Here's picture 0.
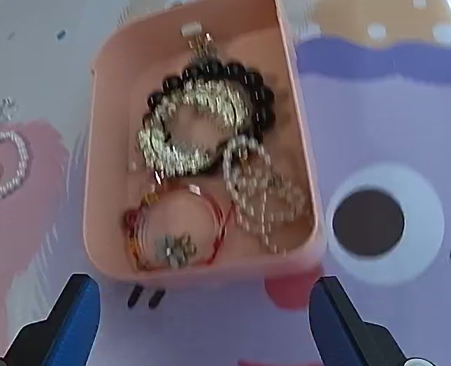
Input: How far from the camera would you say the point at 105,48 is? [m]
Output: 0.284 metres
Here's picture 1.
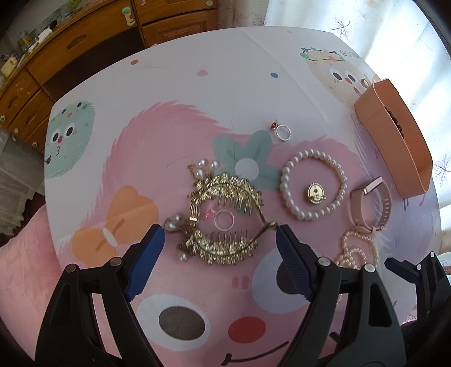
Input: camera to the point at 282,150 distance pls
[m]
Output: 0.158 metres
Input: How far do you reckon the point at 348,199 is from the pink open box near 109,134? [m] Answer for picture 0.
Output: 0.158 metres
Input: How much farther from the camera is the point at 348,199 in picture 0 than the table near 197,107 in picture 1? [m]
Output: 0.071 metres
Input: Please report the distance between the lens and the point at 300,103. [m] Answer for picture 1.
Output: 0.177 metres
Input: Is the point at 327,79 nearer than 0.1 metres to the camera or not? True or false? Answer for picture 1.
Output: false
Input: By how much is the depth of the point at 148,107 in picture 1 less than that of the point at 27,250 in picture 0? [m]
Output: 0.137 metres
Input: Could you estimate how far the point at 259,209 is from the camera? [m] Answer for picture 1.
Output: 0.140 metres
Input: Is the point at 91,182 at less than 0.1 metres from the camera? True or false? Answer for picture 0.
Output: false
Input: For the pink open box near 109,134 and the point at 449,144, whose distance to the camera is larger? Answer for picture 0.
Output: the pink open box near 109,134
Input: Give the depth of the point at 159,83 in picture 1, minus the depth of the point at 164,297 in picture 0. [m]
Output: -0.075 metres
